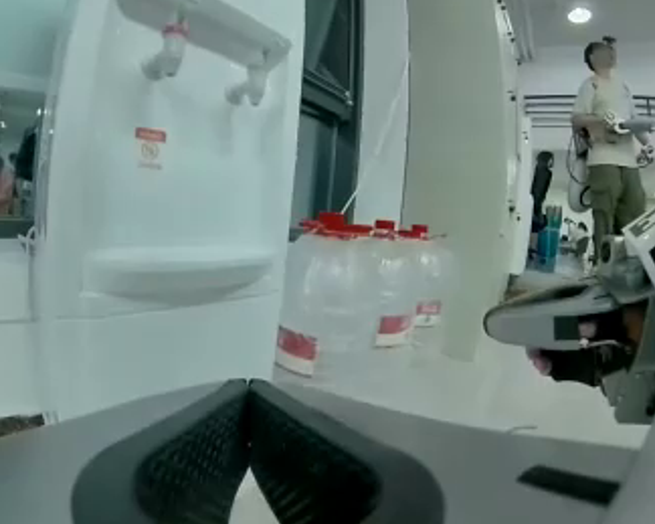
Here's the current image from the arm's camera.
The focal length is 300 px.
Quick one: depth of the cabinet door at column 134, row 361?

~26.4 centimeters

Checking: how far is the spot at column 235, row 148 from my camera right now?

~35.0 centimeters

Based on this photo, what's the distance between the cabinet door at column 134, row 361 and the spot at column 235, row 148?

~27.4 centimeters

For this image, is the camera closer to the spot at column 132, row 106 or not, when compared with the spot at column 423, row 118? (yes/no)

yes

